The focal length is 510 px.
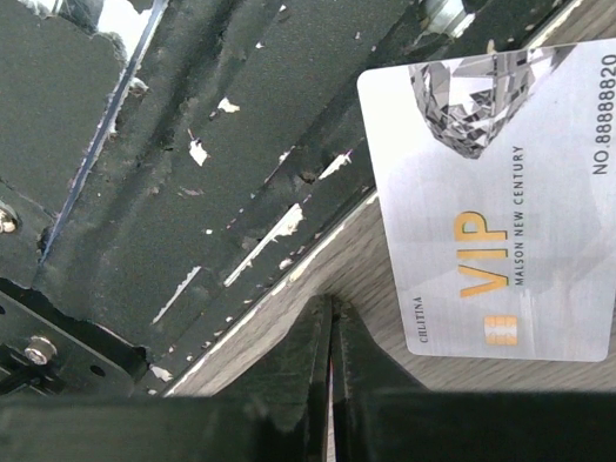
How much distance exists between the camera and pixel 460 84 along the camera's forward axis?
0.101 metres

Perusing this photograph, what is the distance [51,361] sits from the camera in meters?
0.194

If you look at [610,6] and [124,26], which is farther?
[124,26]

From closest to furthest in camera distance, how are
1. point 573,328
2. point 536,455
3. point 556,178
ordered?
point 536,455 < point 556,178 < point 573,328

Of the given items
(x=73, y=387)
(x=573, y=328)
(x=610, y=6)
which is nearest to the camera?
(x=610, y=6)

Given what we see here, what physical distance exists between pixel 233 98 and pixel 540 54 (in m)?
0.066

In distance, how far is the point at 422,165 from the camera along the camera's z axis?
0.114 meters

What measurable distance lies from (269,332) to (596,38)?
0.390 feet

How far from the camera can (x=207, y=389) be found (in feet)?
0.634

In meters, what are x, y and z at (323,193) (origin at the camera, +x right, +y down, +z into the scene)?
(0.004, -0.009, 0.126)

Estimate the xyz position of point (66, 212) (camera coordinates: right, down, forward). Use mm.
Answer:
(-70, -5, 153)

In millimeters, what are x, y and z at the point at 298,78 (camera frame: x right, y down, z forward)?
(-2, -33, 111)

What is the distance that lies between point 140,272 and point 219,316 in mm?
28

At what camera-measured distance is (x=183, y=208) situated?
5.63 inches

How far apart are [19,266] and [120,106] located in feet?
0.260

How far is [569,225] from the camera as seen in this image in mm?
112

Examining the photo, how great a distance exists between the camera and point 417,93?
0.105 m

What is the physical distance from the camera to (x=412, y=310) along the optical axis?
140 millimetres

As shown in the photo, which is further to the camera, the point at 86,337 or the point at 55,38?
the point at 86,337

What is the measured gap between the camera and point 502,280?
4.94 inches

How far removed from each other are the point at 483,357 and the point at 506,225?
0.047 metres

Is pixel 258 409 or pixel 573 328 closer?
pixel 258 409

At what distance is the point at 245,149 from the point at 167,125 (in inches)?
0.80
